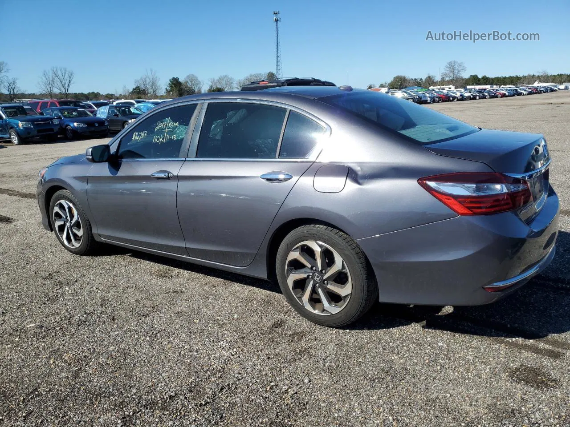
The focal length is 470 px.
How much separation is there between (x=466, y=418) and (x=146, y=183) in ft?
10.0

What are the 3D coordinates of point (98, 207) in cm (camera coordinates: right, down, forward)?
(-183, -6, 462)

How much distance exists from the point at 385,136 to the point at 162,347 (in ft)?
6.71

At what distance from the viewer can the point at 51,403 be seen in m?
2.67

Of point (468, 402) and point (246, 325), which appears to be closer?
point (468, 402)

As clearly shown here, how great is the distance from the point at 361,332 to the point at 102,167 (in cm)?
295

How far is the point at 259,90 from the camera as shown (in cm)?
402

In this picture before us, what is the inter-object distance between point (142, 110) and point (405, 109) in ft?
70.7

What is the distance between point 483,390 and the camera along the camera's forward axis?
2553 mm

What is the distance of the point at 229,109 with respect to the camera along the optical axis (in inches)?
151

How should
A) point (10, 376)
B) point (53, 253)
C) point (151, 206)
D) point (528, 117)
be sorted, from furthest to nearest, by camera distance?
point (528, 117), point (53, 253), point (151, 206), point (10, 376)

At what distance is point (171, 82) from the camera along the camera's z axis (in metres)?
77.2

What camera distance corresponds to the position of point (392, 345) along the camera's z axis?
10.0 ft

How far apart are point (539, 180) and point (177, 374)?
259 cm

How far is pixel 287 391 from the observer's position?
267 cm

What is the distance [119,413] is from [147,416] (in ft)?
0.54

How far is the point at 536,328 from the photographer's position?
3133mm

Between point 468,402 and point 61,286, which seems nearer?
point 468,402

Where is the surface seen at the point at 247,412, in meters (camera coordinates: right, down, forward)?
(-0.20, 1.06, 2.52)

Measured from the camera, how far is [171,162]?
4023 mm

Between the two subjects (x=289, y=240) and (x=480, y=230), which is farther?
(x=289, y=240)

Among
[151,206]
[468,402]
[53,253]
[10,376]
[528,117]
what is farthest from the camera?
[528,117]

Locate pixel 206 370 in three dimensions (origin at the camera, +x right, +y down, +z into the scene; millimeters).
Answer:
(-482, 966, 2902)
